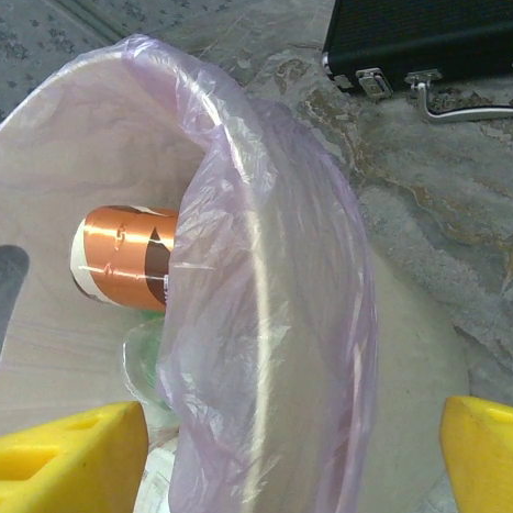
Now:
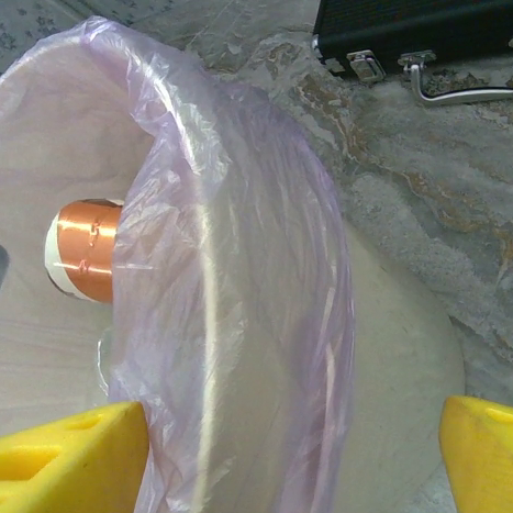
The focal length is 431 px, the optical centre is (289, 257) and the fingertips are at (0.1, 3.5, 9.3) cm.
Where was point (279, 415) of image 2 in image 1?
[320, 408]
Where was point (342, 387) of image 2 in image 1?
[366, 386]
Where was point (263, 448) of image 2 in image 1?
[306, 440]
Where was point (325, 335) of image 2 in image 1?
[354, 336]
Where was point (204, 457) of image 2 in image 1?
[261, 445]
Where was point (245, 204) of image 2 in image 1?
[289, 212]
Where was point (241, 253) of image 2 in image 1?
[287, 256]
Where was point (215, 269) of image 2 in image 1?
[265, 270]
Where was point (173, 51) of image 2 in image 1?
[214, 67]
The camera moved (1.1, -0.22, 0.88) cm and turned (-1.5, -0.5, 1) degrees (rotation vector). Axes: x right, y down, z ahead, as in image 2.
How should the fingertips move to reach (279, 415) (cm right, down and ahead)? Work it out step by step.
Same point in image 1: (320, 408)
Lens distortion: small
Corrected for the turn = (320, 408) rotated by (1.5, 0.5, -1) degrees = (326, 395)
Disparity in x = 326 - 279 = 47 px
Pixels from centre = 326 - 289 = 37 px
Depth = (focal length * move right - pixels from centre * move ahead) / disparity = (431 * 1.1 - 37 * 0.88) / 47 = (474.1 - 32.56) / 47 = 441.54 / 47 = 9.4 cm
Right of the camera = (x - centre x) * depth / focal length = (279 - 289) * 9.4 / 431 = -0.2 cm
Down from the camera = (y - centre y) * depth / focal length = (415 - 257) * 9.4 / 431 = 3.4 cm
Offset = (right, down, depth) - fingertips = (-0.2, 3.4, 9.4) - (0.1, 3.5, 9.3) = (-0.3, -0.1, 0.1) cm
Is that point where the fingertips would close? yes
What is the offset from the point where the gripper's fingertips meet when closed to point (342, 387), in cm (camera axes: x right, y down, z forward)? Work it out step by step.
Same point in image 1: (366, 386)
Lens distortion: small
Corrected for the turn = (366, 386) rotated by (1.5, 0.5, -1) degrees = (371, 373)
Disparity in x = 371 - 342 = 29 px
Pixels from centre = 371 - 289 = 82 px
Depth = (focal length * move right - pixels from centre * move ahead) / disparity = (431 * 1.1 - 82 * 0.88) / 29 = (474.1 - 72.16) / 29 = 401.94 / 29 = 13.9 cm
Right of the camera = (x - centre x) * depth / focal length = (342 - 289) * 13.9 / 431 = 1.7 cm
Down from the camera = (y - centre y) * depth / focal length = (387 - 257) * 13.9 / 431 = 4.2 cm
Offset = (right, down, depth) - fingertips = (1.7, 4.2, 13.9) - (0.1, 3.5, 9.3) = (1.6, 0.7, 4.6) cm
Is that point where the fingertips would close? no
